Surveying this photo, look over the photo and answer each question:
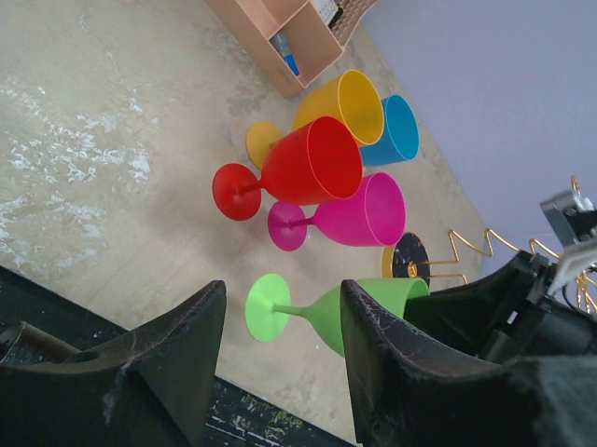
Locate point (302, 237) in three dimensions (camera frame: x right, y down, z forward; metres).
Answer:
(-0.001, 0.015, 0.539)

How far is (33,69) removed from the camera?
0.325 m

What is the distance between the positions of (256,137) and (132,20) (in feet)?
0.631

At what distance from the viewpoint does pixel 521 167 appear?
88.8 cm

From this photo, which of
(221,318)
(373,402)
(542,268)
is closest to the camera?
(373,402)

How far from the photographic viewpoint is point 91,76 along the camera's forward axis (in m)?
0.359

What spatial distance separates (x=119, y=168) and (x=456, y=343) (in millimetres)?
363

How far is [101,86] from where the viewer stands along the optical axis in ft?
1.195

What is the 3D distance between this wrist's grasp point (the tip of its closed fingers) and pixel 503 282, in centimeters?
20.9

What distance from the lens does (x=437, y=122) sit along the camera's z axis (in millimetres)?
869

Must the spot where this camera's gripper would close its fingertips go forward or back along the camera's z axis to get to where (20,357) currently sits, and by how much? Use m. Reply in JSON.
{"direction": "forward", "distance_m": 0.041}

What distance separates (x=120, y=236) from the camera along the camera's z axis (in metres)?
0.362

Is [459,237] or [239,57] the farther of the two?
[459,237]

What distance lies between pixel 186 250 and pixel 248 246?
0.088 m

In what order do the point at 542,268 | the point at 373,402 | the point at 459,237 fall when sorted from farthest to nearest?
the point at 459,237, the point at 542,268, the point at 373,402

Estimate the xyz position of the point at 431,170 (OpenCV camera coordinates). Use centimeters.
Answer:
(31.2, -13.6, 87.9)

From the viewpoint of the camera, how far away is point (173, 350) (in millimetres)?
89

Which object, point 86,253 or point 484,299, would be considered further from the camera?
point 86,253

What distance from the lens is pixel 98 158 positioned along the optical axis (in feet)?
1.165

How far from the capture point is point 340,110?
36.7cm

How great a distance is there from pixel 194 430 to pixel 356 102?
0.400m

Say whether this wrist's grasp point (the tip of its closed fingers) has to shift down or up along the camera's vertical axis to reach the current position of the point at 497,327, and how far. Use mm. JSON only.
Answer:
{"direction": "down", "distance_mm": 54}

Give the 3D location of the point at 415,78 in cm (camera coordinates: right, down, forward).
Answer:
(24.8, -32.7, 79.5)

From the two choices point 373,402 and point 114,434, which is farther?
point 373,402

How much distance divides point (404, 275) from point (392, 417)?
2.126 feet

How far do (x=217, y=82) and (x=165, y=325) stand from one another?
1.422 feet

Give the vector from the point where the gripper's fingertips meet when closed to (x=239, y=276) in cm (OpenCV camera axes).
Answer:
(-7.2, 3.7, 30.8)
